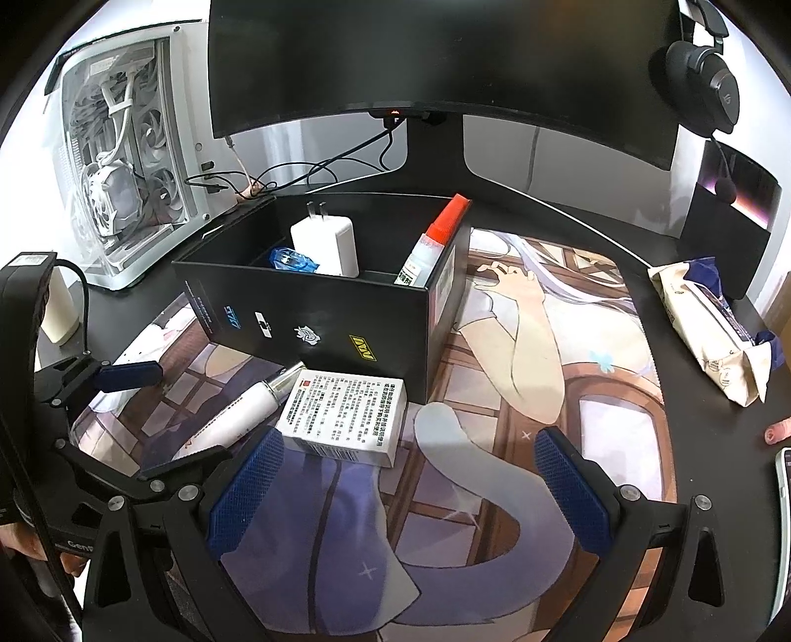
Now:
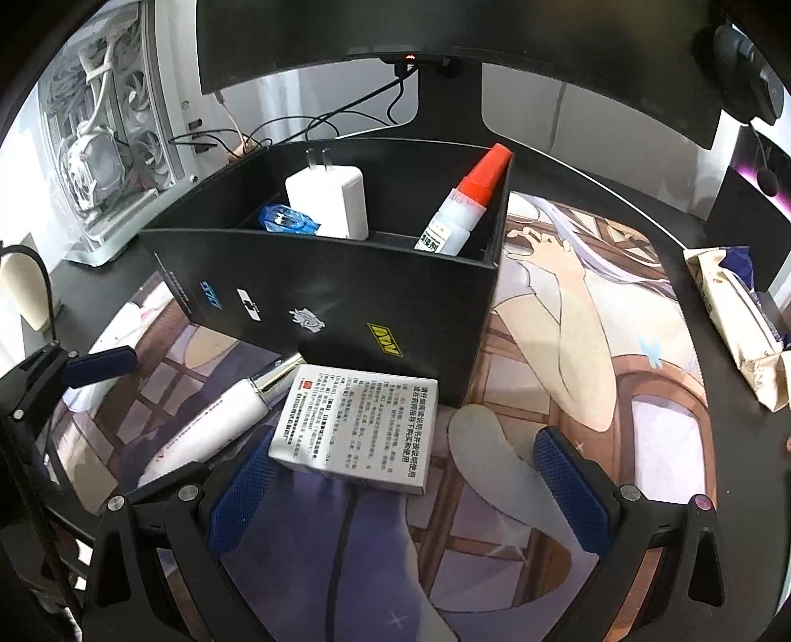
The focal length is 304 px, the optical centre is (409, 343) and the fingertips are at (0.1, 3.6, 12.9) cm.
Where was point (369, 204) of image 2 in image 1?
[358, 247]
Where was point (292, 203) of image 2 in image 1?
[296, 246]
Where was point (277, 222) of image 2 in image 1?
[283, 262]
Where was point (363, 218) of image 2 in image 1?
[353, 259]
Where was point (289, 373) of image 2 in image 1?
[293, 376]
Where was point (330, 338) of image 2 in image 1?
[323, 350]
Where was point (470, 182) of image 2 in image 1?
[435, 228]
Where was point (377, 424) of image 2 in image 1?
[356, 409]
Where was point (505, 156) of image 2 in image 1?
[463, 205]
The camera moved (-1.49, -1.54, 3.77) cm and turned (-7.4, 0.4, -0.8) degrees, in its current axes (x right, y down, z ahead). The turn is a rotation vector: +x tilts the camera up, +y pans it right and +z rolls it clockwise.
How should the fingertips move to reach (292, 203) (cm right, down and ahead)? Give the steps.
Match in image 1: (296, 246)
Lens distortion: too large to triangulate
Depth by eye ≈ 16.8 cm
Right of the camera ≈ -7.4 cm
Down from the camera ≈ -8.9 cm
Offset = (right, down, depth) − fingertips = (-7.4, -8.9, 16.8) − (0.1, 3.6, 12.9) = (-7.5, -12.5, 3.9) cm
Is that point where the fingertips would close? no
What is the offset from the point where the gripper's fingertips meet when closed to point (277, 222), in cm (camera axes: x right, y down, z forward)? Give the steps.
Match in image 1: (283, 262)
Lens distortion: too large to triangulate
Depth by eye ≈ 16.0 cm
Right of the camera ≈ -8.0 cm
Down from the camera ≈ -7.3 cm
Offset = (right, down, depth) − fingertips = (-8.0, -7.3, 16.0) − (0.1, 3.6, 12.9) = (-8.1, -10.9, 3.1) cm
Is that point where the fingertips would close? no
